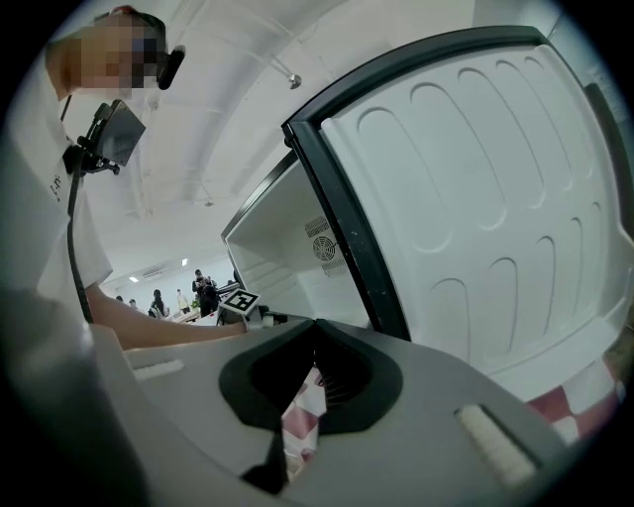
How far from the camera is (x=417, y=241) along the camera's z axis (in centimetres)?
12.5

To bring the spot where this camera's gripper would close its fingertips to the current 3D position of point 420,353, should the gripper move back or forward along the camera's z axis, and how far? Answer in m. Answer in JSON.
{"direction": "back", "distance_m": 0.052}

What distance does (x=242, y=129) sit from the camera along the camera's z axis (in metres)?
2.28

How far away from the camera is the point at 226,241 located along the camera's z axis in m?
0.44

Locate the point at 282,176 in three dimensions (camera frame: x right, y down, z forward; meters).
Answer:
(-0.061, -0.131, 0.249)

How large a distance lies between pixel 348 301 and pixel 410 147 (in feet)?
1.55

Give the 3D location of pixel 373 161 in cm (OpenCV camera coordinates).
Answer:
(5.5, -8.4, 12.6)

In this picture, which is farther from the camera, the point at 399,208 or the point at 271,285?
the point at 271,285

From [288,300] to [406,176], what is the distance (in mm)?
527

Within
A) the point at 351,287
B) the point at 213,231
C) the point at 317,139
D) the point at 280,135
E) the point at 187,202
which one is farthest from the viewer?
the point at 213,231

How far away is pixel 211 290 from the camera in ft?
7.51

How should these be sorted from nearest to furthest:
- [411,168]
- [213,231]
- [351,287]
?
[411,168] → [351,287] → [213,231]

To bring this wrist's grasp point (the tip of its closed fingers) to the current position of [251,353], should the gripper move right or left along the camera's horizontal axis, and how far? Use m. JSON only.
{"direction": "left", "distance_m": 0.024}

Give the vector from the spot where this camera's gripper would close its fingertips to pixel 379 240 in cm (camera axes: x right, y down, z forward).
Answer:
(6.6, -6.2, 2.7)

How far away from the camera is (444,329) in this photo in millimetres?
122

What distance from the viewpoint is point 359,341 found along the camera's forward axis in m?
0.07

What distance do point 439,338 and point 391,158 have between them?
7.70 inches

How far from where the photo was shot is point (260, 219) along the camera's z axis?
0.38 m

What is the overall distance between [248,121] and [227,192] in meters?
2.27

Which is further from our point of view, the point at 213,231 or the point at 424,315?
the point at 213,231

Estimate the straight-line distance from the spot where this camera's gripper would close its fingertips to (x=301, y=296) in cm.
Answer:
50.2

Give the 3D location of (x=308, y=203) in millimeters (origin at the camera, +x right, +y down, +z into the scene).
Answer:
(-23, -132, 414)

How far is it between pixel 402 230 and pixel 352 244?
0.05 m

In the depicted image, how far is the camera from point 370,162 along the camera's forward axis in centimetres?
12.7

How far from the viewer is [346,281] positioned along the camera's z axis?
480 mm

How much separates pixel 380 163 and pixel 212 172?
415.4cm

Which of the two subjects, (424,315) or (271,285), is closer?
(424,315)
